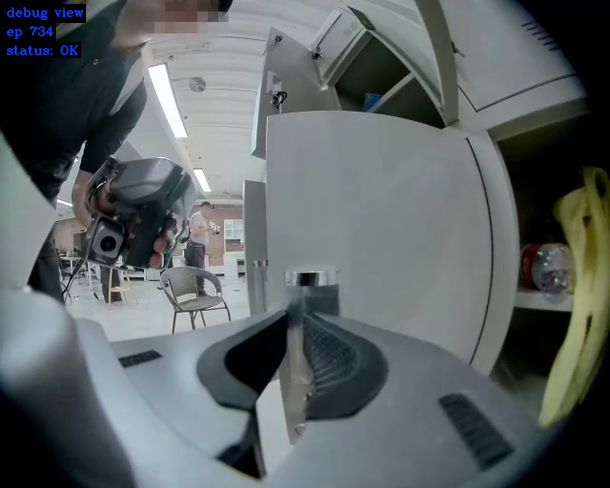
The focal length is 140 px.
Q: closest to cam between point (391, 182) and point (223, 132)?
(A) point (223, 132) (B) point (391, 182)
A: (B)
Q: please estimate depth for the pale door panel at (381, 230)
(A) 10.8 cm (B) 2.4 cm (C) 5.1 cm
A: (A)
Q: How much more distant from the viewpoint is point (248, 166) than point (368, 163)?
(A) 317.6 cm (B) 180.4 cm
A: (A)
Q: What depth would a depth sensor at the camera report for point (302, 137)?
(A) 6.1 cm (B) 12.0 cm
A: (B)
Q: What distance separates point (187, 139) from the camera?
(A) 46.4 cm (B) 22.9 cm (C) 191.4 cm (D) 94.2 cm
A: (C)
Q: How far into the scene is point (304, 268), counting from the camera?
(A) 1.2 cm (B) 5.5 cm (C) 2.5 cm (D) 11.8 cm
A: (D)
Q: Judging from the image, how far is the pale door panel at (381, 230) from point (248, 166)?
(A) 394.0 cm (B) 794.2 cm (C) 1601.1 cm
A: (A)
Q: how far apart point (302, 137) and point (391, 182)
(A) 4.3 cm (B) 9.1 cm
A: (B)
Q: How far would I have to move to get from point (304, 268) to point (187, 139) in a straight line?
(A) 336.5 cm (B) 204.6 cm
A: (A)
